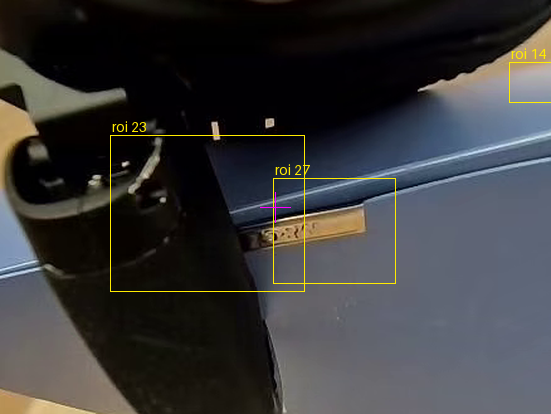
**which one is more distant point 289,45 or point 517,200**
Point 517,200, I'd say.

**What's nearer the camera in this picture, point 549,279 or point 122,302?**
Point 122,302, I think.

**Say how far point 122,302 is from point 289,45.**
50 millimeters or so.

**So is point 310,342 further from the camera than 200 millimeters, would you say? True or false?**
false

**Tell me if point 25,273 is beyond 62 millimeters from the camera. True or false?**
true

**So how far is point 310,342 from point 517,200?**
61 millimeters

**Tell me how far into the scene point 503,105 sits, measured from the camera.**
Around 89 millimeters.

